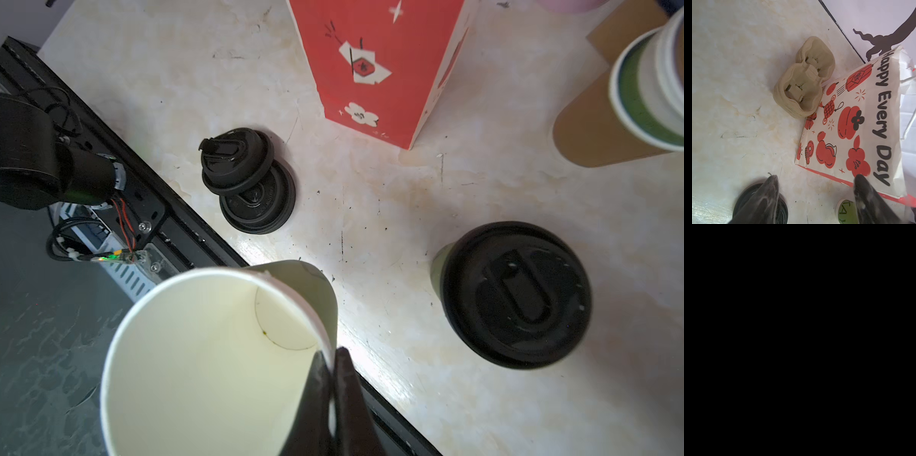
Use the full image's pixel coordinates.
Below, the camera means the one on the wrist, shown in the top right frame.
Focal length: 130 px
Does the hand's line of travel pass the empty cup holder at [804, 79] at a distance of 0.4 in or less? No
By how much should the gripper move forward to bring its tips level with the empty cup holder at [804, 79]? The empty cup holder at [804, 79] is 0.265 m ahead.
